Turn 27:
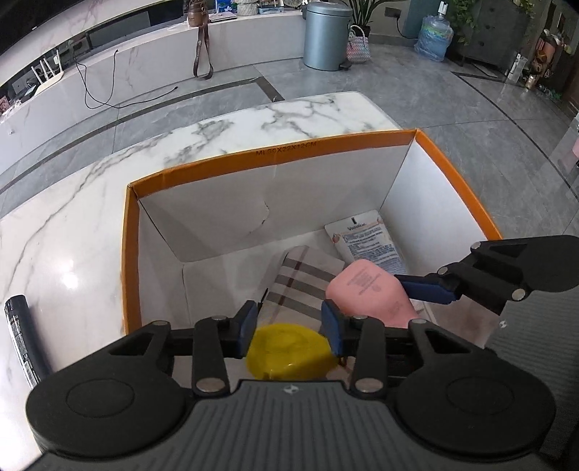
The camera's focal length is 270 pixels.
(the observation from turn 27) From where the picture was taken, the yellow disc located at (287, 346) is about 0.129 meters away.
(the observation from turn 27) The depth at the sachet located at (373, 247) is 0.249 meters.
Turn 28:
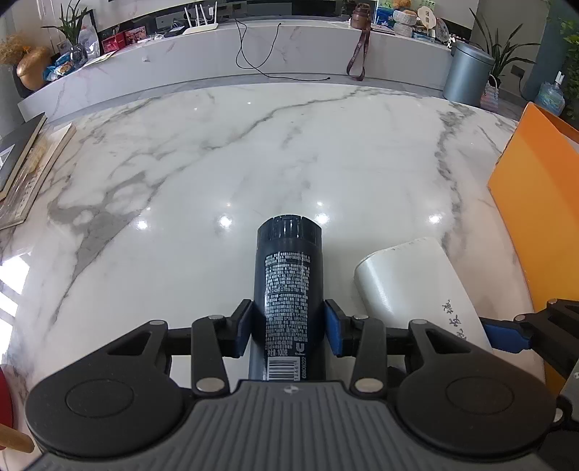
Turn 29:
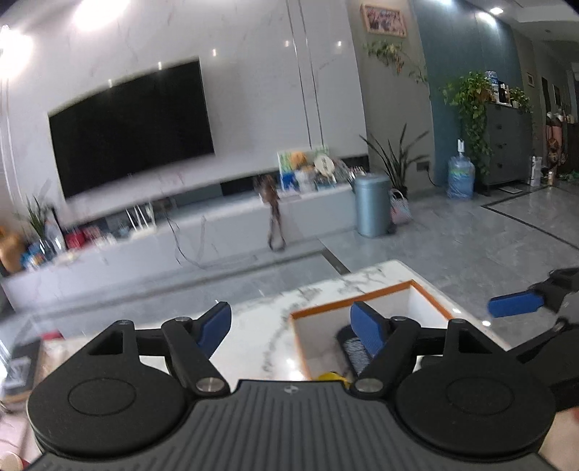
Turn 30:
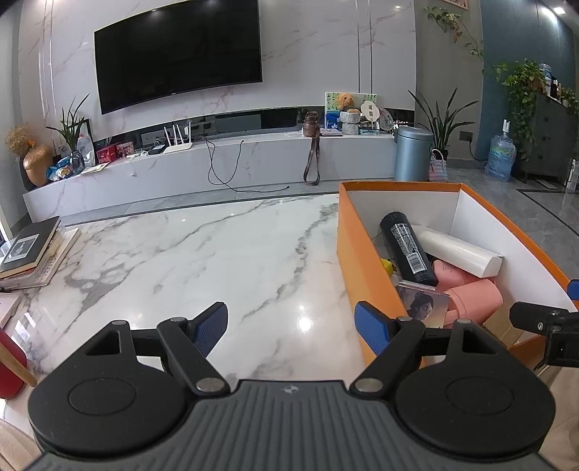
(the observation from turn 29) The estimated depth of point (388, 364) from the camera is 0.066 meters.
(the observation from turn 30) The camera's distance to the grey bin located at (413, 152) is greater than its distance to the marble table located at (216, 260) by 1.090 meters.
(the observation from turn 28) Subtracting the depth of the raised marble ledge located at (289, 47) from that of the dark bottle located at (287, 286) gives -1.048 meters.
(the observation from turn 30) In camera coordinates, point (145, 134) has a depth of 1.669 meters.
